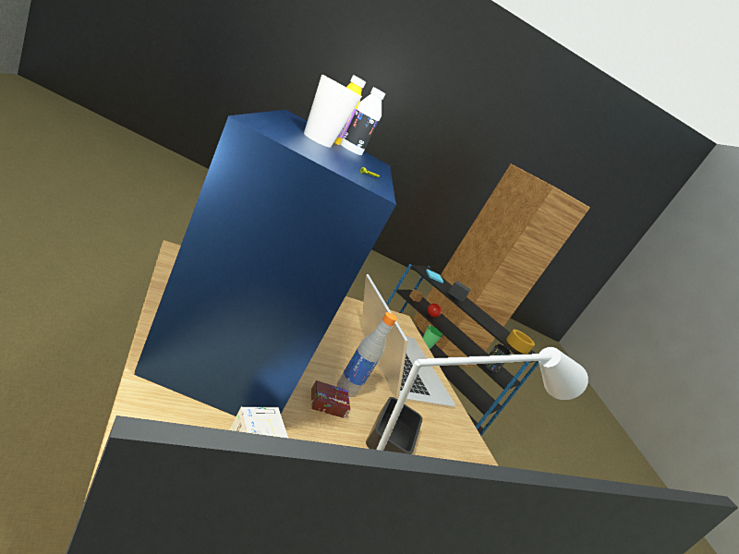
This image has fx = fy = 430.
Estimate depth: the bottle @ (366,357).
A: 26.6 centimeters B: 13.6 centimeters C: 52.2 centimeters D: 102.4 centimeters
D

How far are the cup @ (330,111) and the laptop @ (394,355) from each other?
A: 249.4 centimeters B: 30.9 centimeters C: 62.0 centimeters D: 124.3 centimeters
C

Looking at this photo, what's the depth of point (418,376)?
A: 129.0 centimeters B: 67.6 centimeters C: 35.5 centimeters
A

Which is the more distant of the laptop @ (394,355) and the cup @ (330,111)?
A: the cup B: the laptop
B

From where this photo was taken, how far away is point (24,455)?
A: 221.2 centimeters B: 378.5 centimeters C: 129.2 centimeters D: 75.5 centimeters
C

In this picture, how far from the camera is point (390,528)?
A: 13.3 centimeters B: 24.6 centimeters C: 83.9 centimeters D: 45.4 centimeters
D

